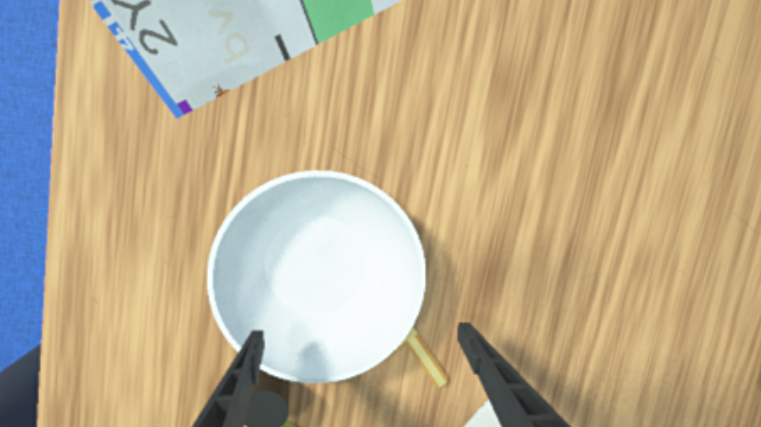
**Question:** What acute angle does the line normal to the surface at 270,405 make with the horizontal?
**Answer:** 90 deg

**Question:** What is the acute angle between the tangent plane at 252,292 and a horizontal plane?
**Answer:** 46 deg

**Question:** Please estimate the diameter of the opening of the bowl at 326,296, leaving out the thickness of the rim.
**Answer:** 3 inches

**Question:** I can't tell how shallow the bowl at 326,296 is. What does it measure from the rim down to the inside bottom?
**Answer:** 1 inch

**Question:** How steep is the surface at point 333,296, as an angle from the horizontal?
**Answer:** 0 deg

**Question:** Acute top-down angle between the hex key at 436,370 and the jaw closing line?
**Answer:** 58 deg

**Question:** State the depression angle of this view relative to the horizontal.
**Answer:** 78 deg

